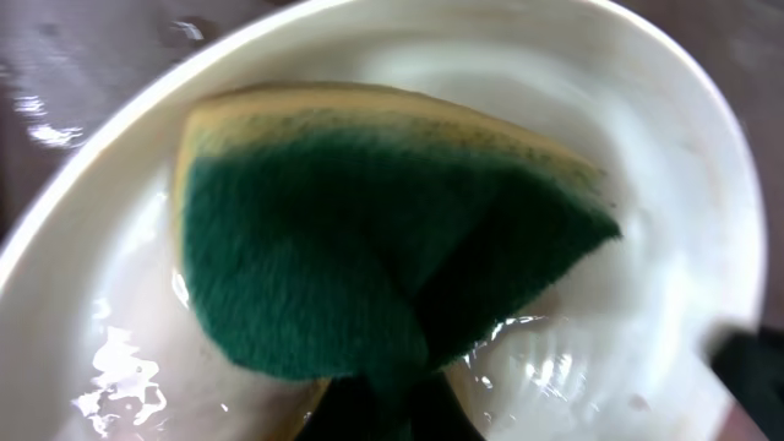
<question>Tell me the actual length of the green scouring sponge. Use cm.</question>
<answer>9.2 centimetres</answer>
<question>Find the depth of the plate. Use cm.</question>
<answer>12.4 centimetres</answer>
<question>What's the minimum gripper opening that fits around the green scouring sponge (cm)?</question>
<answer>5.9 centimetres</answer>
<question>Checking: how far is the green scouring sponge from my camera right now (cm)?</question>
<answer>8.4 centimetres</answer>
